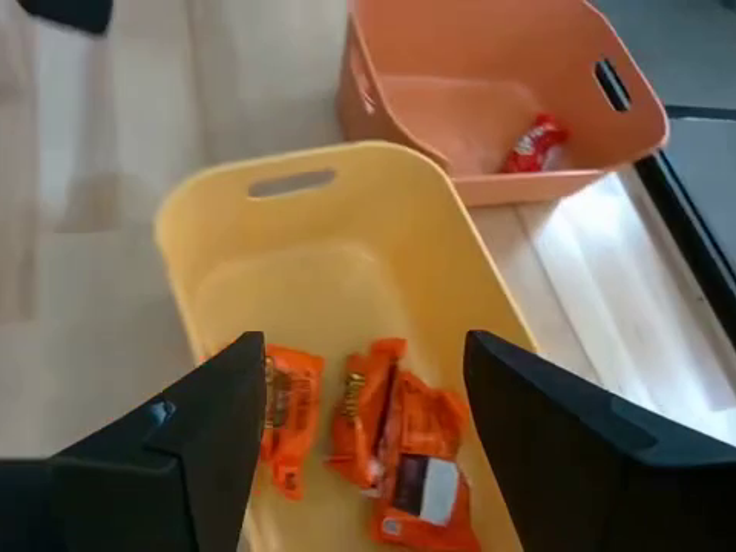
the yellow bin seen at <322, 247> left/right of gripper = left
the orange packet seen at <370, 370> height off gripper centerline, wrist view = 0.08 meters down
gripper approach offset of the orange packet seen at <370, 370> = 0.12 meters
